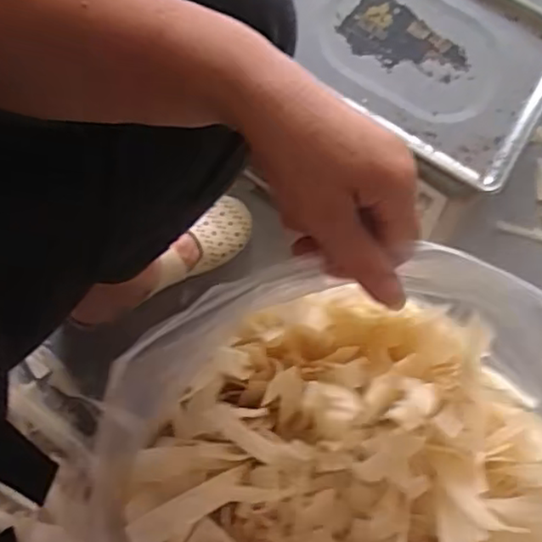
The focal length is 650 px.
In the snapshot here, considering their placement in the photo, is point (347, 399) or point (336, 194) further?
point (347, 399)

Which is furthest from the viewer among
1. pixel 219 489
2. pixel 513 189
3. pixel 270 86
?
pixel 513 189

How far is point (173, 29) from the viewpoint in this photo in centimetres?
30.7

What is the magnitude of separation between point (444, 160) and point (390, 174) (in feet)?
1.495

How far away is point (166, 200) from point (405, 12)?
46.8 cm

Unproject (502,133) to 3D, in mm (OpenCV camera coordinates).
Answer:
(263, -156, 744)

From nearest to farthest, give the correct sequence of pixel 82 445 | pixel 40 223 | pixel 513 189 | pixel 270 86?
1. pixel 270 86
2. pixel 40 223
3. pixel 82 445
4. pixel 513 189

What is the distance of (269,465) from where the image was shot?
45.3 centimetres

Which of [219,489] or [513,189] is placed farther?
[513,189]

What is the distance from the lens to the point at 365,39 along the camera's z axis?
2.503 ft

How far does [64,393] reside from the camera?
0.749 metres

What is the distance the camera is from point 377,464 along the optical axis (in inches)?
16.93

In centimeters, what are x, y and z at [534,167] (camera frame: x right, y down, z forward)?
(34.0, -13.4, 85.0)

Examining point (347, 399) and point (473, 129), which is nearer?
point (347, 399)

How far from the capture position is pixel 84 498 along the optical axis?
705 millimetres

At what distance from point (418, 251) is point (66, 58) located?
0.667 feet

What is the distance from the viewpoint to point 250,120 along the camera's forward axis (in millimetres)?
305

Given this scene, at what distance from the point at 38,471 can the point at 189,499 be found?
0.491 ft

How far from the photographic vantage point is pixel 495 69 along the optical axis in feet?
2.524

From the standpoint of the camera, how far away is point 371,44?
76.2cm

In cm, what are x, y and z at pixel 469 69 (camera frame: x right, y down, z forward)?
(23.3, -23.8, 76.6)

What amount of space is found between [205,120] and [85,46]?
2.75 inches

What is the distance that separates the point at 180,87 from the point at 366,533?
0.997 feet
